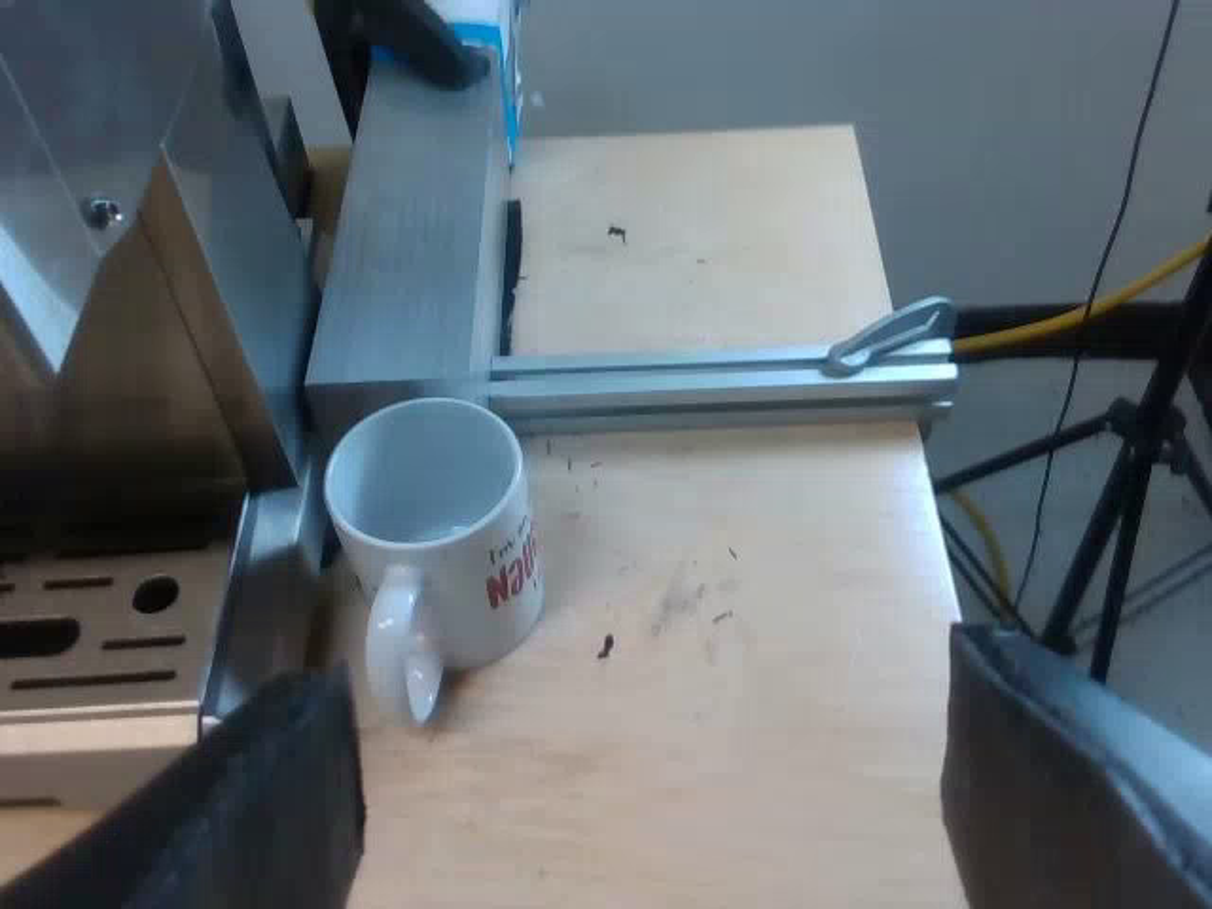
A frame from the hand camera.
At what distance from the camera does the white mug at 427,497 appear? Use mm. 536
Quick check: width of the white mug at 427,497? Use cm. 7.3
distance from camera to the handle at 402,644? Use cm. 45.0
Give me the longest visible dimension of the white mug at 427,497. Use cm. 12.1
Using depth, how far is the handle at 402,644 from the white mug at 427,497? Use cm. 10.3
